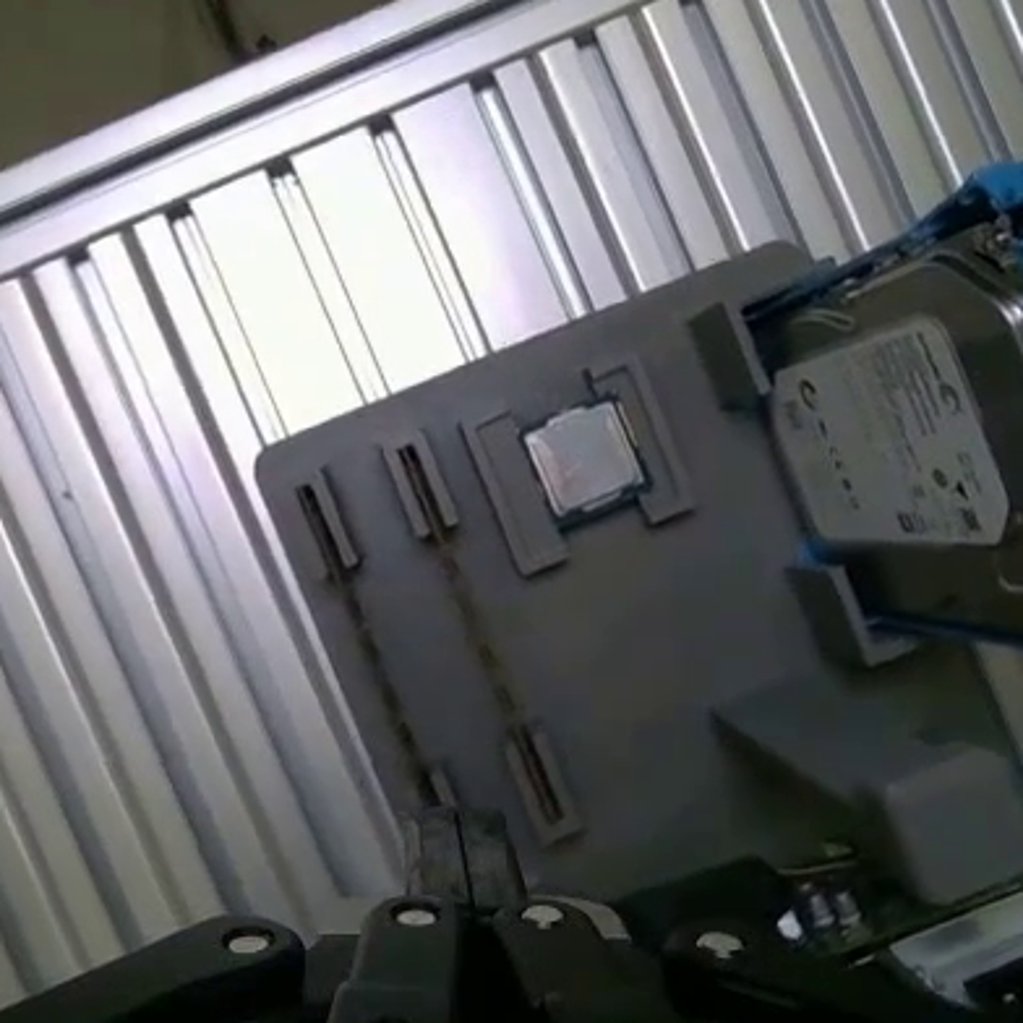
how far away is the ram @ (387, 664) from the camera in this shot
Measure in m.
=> 0.360 m
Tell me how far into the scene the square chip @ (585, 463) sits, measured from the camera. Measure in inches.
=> 13.6 in
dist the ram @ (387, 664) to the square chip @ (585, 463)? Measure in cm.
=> 9.7 cm
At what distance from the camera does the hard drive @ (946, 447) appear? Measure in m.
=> 0.255 m
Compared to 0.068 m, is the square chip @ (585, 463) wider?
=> no
